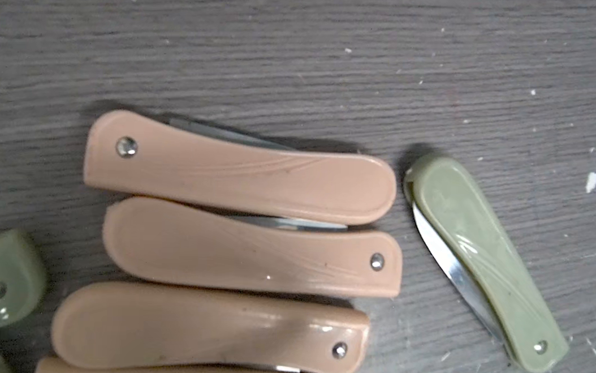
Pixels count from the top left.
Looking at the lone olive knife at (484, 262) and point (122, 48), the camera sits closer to point (122, 48).
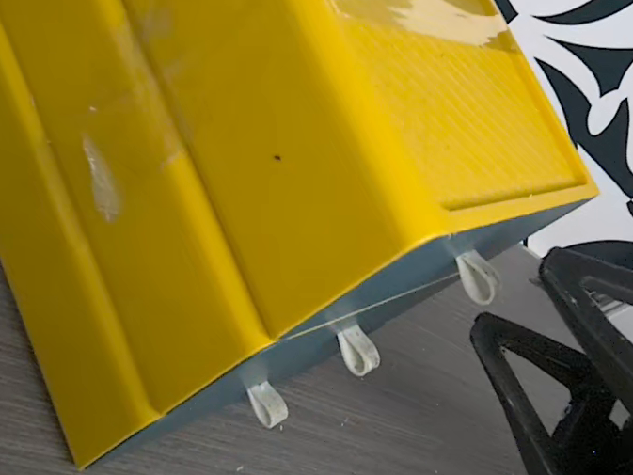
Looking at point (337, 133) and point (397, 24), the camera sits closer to point (337, 133).
